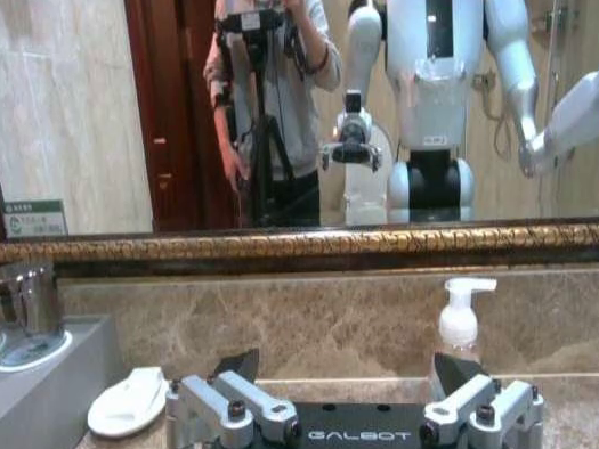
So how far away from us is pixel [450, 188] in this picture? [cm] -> Approximately 106.4 cm
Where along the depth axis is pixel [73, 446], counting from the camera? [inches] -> Approximately 19.0 in
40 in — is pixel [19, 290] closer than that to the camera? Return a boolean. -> True
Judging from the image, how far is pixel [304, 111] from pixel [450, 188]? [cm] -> Approximately 65.7 cm
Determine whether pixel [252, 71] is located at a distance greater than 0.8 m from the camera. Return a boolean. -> True
